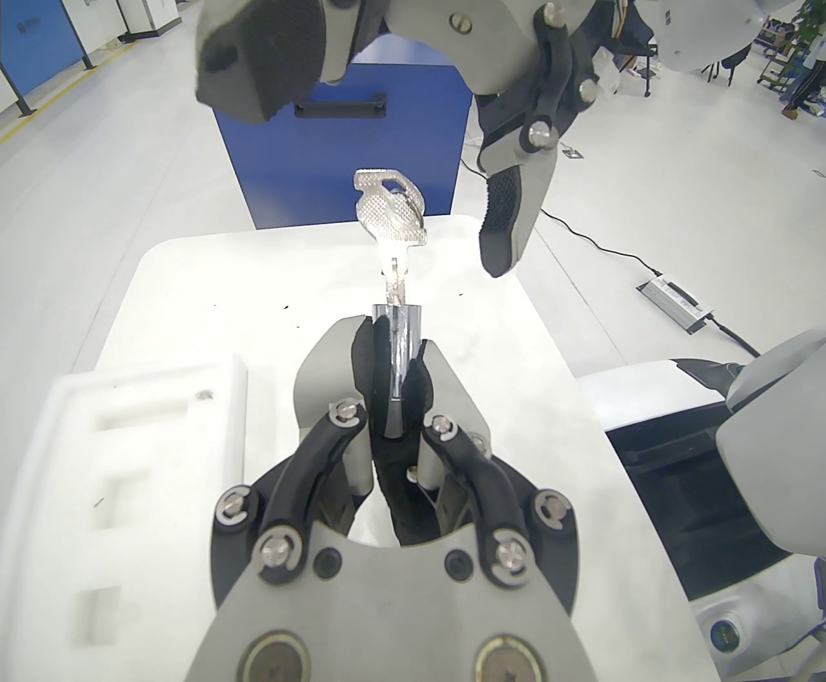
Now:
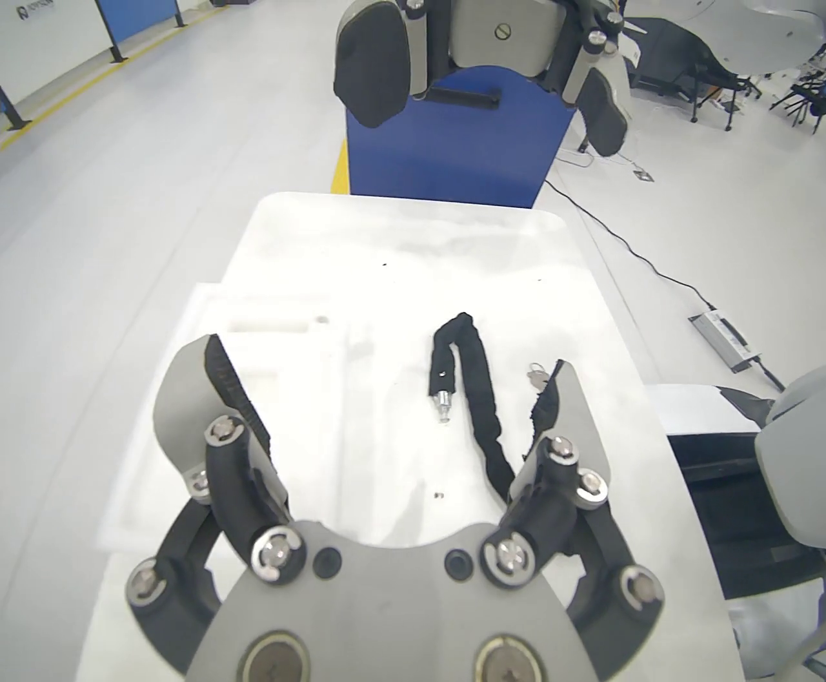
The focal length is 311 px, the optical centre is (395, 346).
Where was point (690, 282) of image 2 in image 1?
[633, 252]
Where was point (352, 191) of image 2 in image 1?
[256, 225]
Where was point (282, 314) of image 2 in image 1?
[158, 396]
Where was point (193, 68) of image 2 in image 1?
[105, 109]
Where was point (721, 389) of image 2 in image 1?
[677, 361]
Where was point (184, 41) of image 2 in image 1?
[95, 83]
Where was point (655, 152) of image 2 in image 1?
[581, 129]
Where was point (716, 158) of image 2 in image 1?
[640, 125]
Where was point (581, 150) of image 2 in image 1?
hidden
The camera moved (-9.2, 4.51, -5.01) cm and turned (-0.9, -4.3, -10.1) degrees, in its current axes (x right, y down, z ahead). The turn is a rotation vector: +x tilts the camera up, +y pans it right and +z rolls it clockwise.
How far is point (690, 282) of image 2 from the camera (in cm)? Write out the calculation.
Match in image 1: (633, 252)
Lens distortion: too large to triangulate
Depth ≈ 144.6 cm
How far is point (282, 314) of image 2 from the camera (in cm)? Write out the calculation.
Match in image 1: (158, 396)
Lens distortion: too large to triangulate
Depth ≈ 39.2 cm
